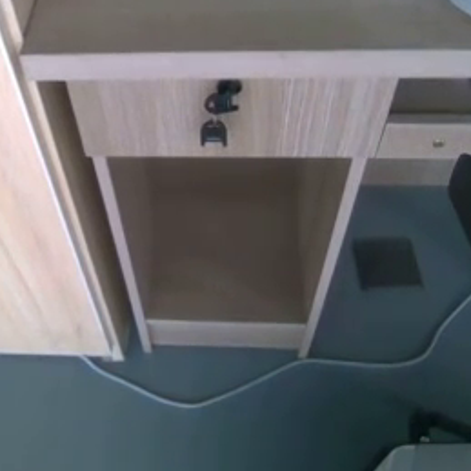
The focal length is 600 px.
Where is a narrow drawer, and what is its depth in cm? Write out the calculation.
Pixel: (302, 119)
Edges: (79, 120), (384, 117)
Span in pixels = sqrt((384 - 79)**2 + (120 - 117)**2) = 305 px
Actual span ~ 29.3 cm
Distance = focal length * actual span / span in pixels = 600 * 29.3 / 305 = 57.6 cm
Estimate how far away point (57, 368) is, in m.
1.07
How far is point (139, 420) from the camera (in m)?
1.00
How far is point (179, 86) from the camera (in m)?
0.54
